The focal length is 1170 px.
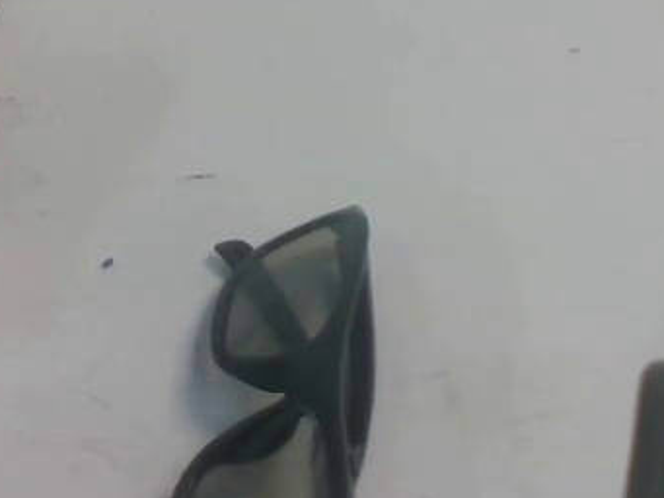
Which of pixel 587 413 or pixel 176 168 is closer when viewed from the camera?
pixel 587 413

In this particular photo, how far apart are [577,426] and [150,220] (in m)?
0.142

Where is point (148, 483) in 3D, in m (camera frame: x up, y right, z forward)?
(-0.057, -0.044, 0.284)

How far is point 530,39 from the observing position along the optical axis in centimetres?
43.8

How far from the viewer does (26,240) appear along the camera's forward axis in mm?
352

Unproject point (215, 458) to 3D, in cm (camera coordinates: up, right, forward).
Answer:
(-5.0, -2.8, 27.7)

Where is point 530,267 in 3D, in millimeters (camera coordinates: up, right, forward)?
(-5, 57, 343)

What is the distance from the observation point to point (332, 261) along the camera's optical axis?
32.6cm

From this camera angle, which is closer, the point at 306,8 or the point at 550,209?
the point at 550,209

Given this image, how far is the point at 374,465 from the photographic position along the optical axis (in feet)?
0.945

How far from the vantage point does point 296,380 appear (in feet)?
0.910

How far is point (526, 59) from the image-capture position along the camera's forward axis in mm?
427

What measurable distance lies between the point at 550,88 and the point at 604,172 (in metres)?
0.049

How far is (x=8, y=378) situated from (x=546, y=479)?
0.141 meters

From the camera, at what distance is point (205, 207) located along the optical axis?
1.194ft

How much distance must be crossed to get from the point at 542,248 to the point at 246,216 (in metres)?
0.089

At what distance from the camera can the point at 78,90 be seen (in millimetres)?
413

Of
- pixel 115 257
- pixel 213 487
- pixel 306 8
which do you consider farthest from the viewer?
pixel 306 8

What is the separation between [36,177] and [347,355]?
13.9 centimetres

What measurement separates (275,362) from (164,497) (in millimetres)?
42

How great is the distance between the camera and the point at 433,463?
0.289m

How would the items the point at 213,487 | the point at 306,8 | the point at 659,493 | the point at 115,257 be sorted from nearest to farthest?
1. the point at 659,493
2. the point at 213,487
3. the point at 115,257
4. the point at 306,8

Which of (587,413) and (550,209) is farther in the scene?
(550,209)
